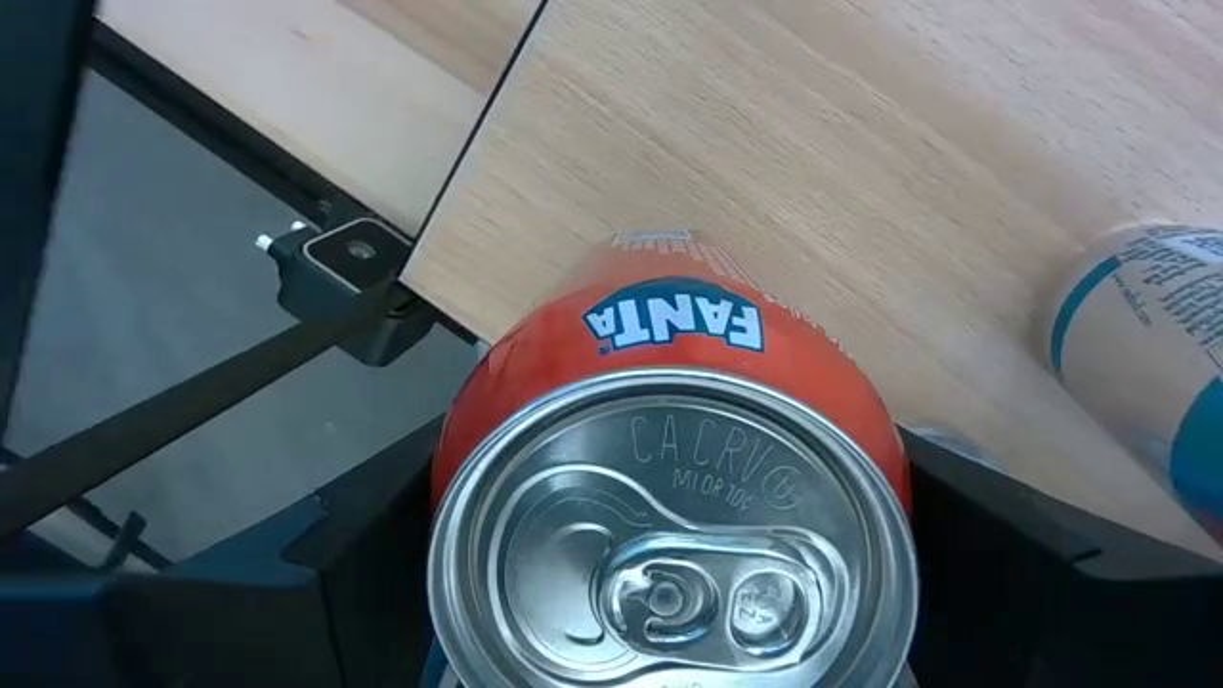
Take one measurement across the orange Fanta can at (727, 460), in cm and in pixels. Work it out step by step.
Physical span ≈ 5.8 cm
Edge pixels: (436, 460), (906, 460)
Span in the image = 906 - 436 = 470 px
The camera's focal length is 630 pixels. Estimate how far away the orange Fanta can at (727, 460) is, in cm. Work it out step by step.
Depth = focal length × physical span / span in the image = 630 × 5.8 / 470 = 7.8 cm
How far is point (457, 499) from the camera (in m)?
0.07
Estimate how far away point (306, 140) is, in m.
0.25
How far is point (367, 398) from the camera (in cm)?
127.9
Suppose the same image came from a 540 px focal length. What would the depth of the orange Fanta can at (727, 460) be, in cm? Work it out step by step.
Depth = focal length × physical span / span in the image = 540 × 5.8 / 470 = 6.7 cm
